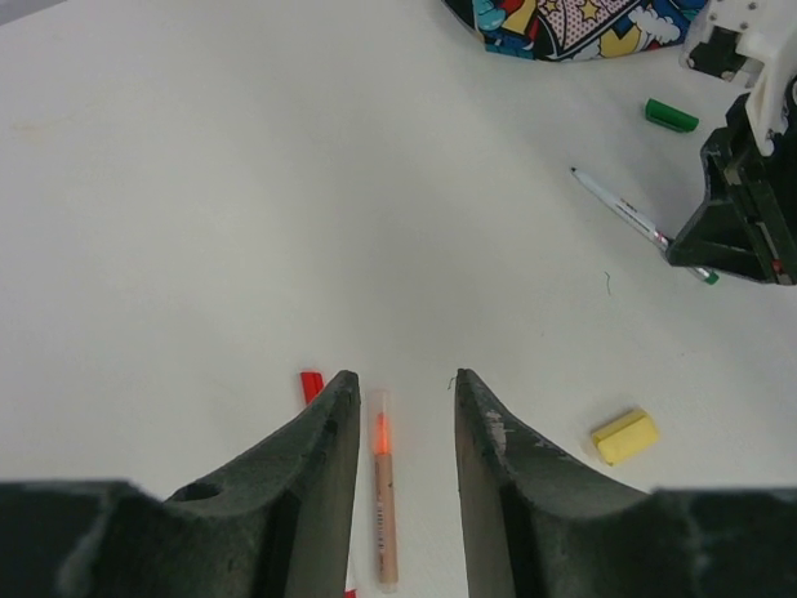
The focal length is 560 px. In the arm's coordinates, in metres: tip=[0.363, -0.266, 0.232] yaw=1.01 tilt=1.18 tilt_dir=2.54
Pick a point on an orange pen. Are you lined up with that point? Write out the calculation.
Orange pen: pixel (379, 398)
Spot straight below the gripper: (382, 437)
Offset right in the picture ~ -0.002 m
Offset up in the picture ~ 0.025 m
Picture right, in the arm's axes = (cos(yaw), sin(yaw)) = (cos(1.01), sin(1.01)) = (0.532, 0.847)
Picture up, in the arm's axes = (-sin(yaw), cos(yaw)) = (-0.847, 0.532)
Move = offset right * picture right + offset up * picture up = -0.002 * (0.532, 0.847) + 0.025 * (-0.847, 0.532) = (-0.022, 0.012) m
Goal = tip + move = (0.363, -0.266) + (-0.022, 0.012) = (0.341, -0.254) m
Distance to move = sqrt((-0.022)**2 + 0.012**2) = 0.025 m
Lined up (within 0.02 m)? 0.025 >= 0.02, so no
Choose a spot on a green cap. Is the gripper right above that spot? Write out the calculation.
Green cap: pixel (660, 115)
Spot straight below the gripper: (382, 437)
Offset right in the picture ~ 0.213 m
Offset up in the picture ~ 0.241 m
Picture right, in the arm's axes = (cos(yaw), sin(yaw)) = (cos(1.01), sin(1.01)) = (0.532, 0.847)
Picture up, in the arm's axes = (-sin(yaw), cos(yaw)) = (-0.847, 0.532)
Move = offset right * picture right + offset up * picture up = 0.213 * (0.532, 0.847) + 0.241 * (-0.847, 0.532) = (-0.091, 0.309) m
Goal = tip + move = (0.363, -0.266) + (-0.091, 0.309) = (0.272, 0.043) m
Distance to move = sqrt((-0.091)**2 + 0.309**2) = 0.322 m
Lined up (within 0.02 m)? 0.322 >= 0.02, so no
